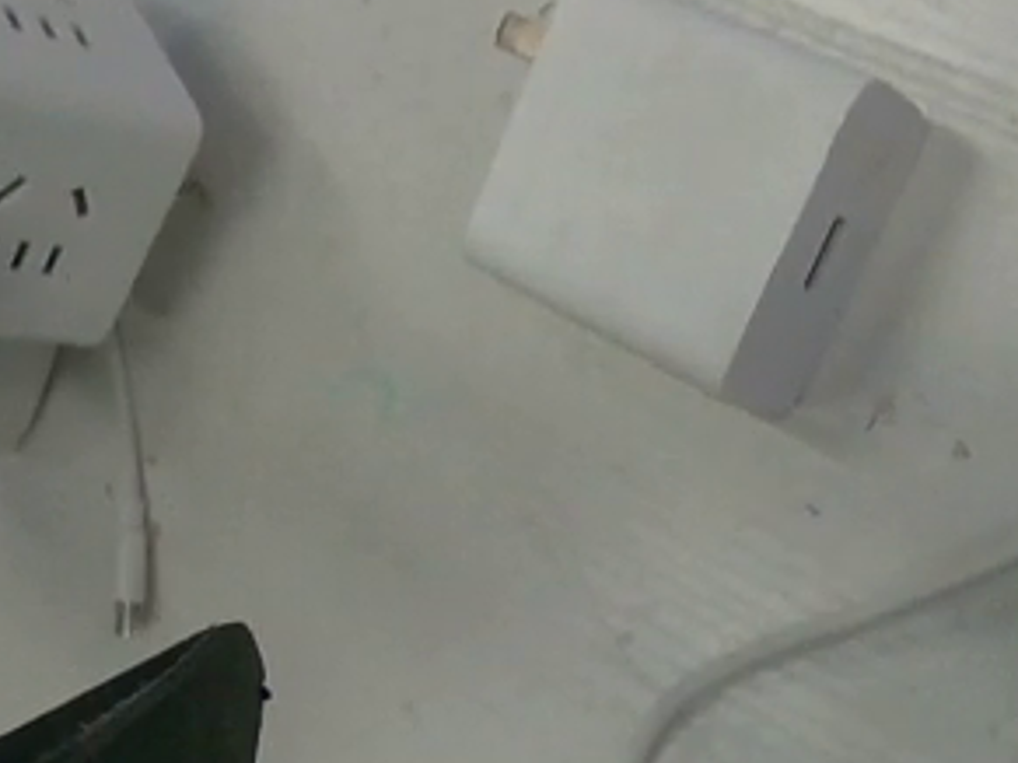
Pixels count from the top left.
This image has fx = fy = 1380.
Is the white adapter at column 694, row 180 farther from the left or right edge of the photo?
Left
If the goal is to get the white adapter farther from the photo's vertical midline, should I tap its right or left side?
Left
